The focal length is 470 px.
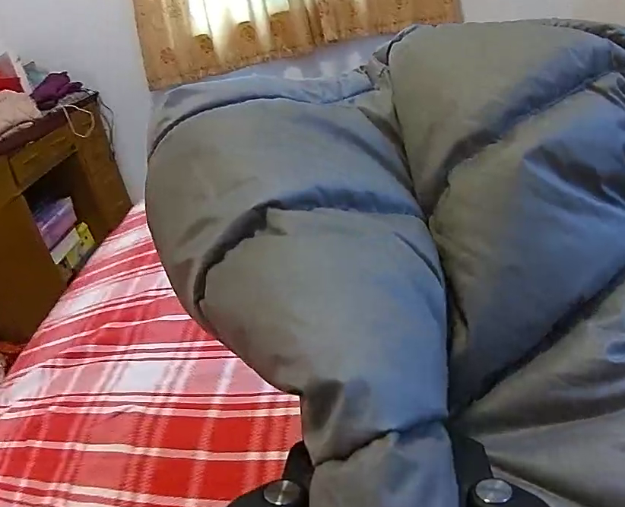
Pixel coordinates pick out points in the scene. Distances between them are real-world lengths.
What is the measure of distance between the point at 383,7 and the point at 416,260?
2.16 m

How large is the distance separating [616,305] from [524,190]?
0.140ft

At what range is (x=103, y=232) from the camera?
7.254 ft

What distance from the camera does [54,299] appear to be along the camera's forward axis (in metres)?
1.70

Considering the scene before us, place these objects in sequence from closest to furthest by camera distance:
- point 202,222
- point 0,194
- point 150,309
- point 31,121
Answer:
point 202,222 < point 150,309 < point 0,194 < point 31,121

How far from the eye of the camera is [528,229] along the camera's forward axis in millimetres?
120

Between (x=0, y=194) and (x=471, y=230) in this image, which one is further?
(x=0, y=194)

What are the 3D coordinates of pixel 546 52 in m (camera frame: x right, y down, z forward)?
(0.078, -0.071, 0.137)

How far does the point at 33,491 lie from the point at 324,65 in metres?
2.15

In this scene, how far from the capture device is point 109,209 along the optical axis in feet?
7.29

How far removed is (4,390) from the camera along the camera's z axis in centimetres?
43.3

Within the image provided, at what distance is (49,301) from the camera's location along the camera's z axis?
1669 mm

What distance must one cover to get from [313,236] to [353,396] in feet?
0.13

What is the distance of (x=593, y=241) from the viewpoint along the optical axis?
117mm

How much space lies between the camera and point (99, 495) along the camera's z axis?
0.952 ft

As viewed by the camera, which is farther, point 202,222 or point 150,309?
point 150,309

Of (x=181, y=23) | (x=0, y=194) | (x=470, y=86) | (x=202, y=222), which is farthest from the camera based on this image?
(x=181, y=23)

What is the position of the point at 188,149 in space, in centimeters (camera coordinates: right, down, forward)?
(-3.4, -2.8, 12.3)

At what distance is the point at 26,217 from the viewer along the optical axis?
1.59 m

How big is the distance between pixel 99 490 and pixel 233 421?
0.12 meters

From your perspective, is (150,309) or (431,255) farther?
(150,309)

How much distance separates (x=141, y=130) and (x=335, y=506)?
2541 mm

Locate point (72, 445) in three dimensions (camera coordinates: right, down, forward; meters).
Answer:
(-0.210, 0.157, 0.338)
